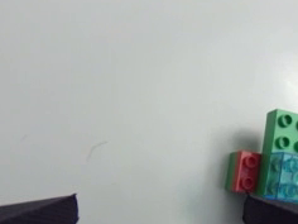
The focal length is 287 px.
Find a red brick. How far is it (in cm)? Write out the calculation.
Position in the image: (244, 170)
Edge pixels: (240, 192), (246, 151)
Apparent size = sqrt((246 - 240)**2 + (192 - 151)**2) = 41 px
Physical size ~ 3.2 cm
Distance from the camera = focal length * physical size / apparent size = 287 * 3.2 / 41 = 22.4 cm
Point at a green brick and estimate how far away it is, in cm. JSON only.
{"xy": [290, 129], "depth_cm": 18.9}
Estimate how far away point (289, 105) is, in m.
0.246
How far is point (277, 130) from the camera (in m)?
0.188
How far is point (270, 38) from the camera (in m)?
0.255
